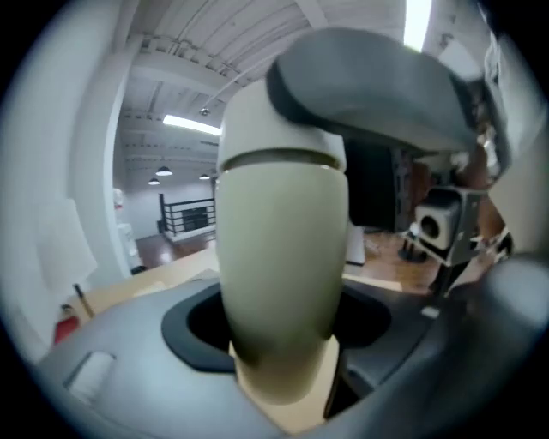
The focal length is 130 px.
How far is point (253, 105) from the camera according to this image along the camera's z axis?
0.152ft

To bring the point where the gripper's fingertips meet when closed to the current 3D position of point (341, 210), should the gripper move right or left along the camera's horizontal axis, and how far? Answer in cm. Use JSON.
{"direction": "right", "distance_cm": 2.2}

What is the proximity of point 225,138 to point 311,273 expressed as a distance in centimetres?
7.5

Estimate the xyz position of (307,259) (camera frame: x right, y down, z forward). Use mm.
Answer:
(13, 17, 48)

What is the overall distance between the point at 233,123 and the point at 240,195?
36mm

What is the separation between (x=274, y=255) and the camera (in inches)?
1.83

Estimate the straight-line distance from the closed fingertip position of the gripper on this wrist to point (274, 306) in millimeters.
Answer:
63

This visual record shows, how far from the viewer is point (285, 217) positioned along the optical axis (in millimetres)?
45

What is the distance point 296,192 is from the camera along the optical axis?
0.04 meters

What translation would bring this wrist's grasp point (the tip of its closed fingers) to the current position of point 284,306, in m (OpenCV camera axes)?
(-0.004, -0.015, -0.061)

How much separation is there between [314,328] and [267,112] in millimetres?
107

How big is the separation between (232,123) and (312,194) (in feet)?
0.16

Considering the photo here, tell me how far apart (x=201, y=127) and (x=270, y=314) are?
8.600 feet

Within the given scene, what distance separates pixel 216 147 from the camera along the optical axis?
3698mm

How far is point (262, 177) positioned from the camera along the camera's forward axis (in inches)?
1.77

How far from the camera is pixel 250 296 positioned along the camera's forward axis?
51 millimetres

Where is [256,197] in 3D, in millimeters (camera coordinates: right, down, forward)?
(-7, -7, 46)

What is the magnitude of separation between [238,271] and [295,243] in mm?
28

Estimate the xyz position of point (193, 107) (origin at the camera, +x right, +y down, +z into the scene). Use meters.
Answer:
(-1.508, -2.014, 1.713)

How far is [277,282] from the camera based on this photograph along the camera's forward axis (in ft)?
0.16

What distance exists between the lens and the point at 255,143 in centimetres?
4.8
